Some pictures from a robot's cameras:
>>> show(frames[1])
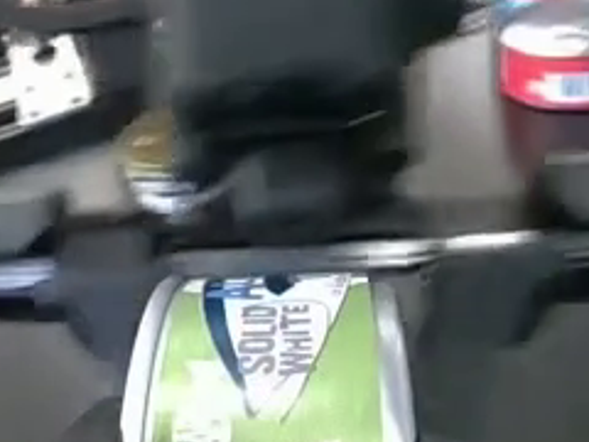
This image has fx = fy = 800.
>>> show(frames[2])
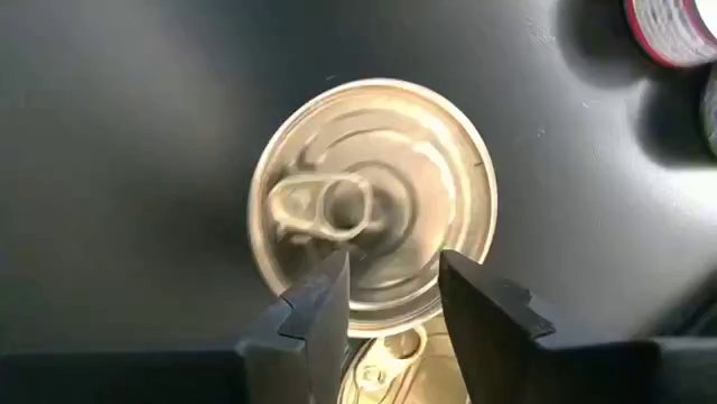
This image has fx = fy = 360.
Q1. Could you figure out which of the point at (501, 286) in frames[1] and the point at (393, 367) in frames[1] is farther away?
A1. The point at (501, 286) in frames[1].

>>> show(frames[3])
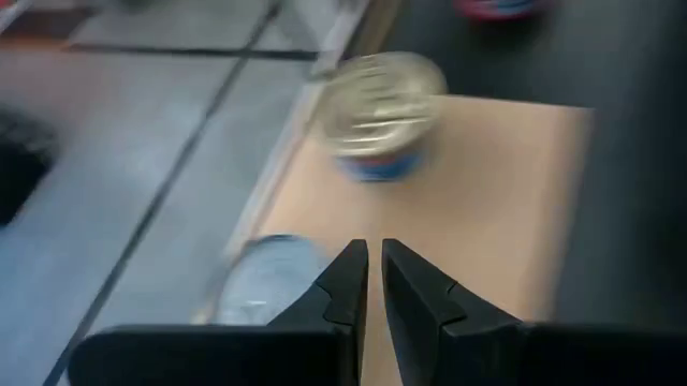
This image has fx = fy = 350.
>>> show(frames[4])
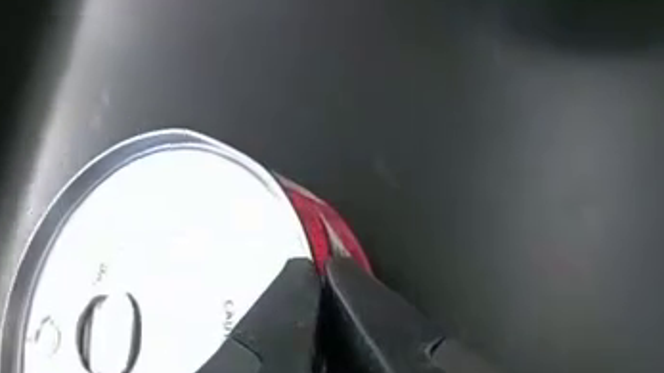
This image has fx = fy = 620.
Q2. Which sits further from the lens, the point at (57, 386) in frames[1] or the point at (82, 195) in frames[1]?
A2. The point at (82, 195) in frames[1].

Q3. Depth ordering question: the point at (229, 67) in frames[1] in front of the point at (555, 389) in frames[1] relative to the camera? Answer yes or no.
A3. Yes.

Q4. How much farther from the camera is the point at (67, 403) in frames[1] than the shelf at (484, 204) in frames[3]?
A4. 0.111 meters.

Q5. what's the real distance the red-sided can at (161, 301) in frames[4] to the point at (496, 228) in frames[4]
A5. 0.087 meters.

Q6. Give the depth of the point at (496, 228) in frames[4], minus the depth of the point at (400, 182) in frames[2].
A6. 0.036 meters.

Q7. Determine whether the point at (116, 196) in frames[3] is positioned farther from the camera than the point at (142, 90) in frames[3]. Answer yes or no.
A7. No.

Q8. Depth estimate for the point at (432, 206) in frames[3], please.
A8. 0.233 meters.

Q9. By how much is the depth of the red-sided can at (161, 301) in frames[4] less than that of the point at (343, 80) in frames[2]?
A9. 0.037 meters.

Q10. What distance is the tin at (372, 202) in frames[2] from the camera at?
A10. 0.125 meters.

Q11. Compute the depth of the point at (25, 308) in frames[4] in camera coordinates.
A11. 0.140 meters.

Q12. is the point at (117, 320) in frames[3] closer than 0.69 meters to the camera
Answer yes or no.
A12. No.

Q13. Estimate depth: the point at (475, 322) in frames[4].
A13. 0.157 meters.

